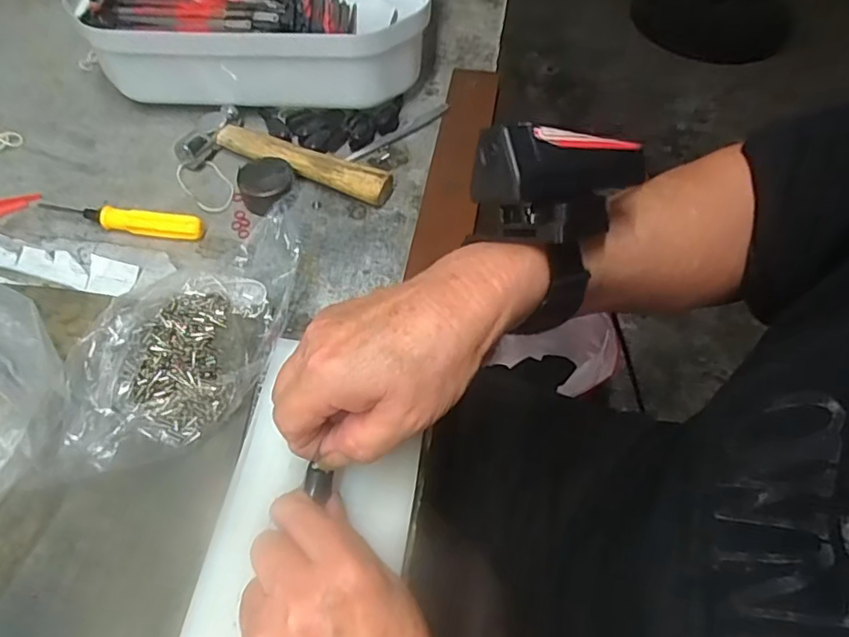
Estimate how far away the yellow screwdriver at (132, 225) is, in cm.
39.4
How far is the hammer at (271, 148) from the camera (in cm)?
41.9
